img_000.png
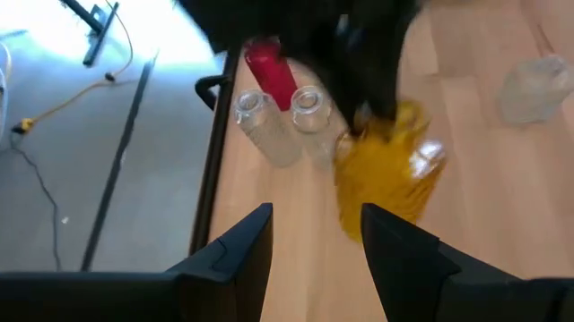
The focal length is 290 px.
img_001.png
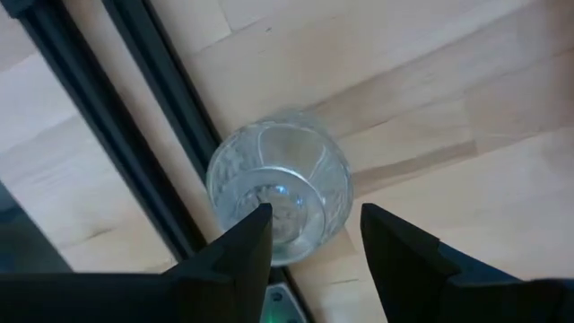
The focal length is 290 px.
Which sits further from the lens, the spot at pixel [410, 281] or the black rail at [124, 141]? the black rail at [124, 141]
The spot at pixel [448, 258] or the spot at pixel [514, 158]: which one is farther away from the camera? the spot at pixel [514, 158]
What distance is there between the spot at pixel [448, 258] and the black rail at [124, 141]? 0.21 m
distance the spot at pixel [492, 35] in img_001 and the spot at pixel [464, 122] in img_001 0.05 m
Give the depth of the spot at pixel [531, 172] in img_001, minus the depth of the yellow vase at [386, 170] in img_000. 0.03 m
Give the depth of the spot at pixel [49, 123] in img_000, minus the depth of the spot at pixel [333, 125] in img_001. 2.04 m
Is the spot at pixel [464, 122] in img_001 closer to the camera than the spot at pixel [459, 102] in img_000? yep
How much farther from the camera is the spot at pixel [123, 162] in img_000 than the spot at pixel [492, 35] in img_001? 1.64 m
